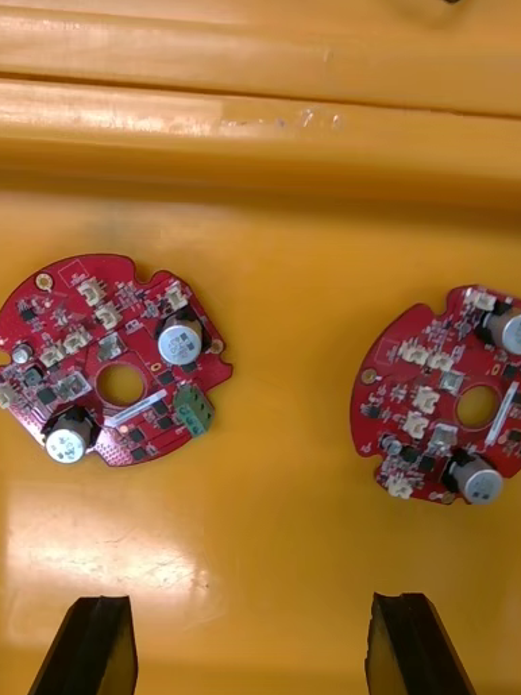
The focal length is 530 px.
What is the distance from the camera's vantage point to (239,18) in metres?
0.192

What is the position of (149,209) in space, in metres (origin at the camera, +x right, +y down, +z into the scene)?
(-0.043, -0.053, 0.206)

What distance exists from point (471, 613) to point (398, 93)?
0.762ft

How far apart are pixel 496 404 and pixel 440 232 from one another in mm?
75

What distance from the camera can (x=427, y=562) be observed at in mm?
243

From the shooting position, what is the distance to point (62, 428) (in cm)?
20.5

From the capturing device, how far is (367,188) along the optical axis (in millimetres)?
177

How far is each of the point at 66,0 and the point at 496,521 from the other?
0.273 meters

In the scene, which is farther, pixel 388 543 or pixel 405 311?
pixel 388 543

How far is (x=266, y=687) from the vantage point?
10.30 inches

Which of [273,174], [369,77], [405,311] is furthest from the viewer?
[405,311]

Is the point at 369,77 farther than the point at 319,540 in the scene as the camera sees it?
No

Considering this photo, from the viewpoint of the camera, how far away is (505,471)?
22.8 centimetres

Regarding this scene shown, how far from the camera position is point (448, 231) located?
20.7 cm

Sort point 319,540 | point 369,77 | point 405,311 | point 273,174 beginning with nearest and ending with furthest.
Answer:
1. point 369,77
2. point 273,174
3. point 405,311
4. point 319,540

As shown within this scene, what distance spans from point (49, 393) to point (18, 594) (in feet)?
0.367

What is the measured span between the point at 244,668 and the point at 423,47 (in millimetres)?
271

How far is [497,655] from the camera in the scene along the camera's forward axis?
25.6cm

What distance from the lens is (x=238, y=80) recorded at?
140 mm

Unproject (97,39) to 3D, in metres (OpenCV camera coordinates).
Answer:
(-0.042, -0.080, 0.138)

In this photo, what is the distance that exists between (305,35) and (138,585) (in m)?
0.233

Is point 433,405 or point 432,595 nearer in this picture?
point 433,405

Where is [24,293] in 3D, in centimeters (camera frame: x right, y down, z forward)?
(-9.0, -2.0, 20.1)
